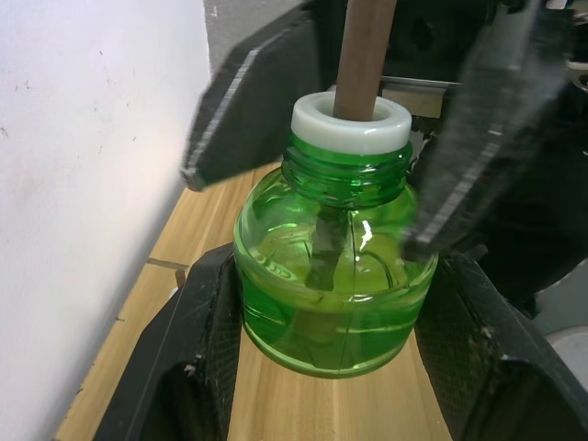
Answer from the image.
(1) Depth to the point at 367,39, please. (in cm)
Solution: about 5.8 cm
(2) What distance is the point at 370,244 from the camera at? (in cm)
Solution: about 6.6 cm
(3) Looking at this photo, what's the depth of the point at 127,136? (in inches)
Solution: about 14.2 in
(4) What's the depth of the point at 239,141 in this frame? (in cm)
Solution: about 7.4 cm
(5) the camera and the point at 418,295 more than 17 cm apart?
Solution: no
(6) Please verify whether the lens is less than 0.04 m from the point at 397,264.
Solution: no
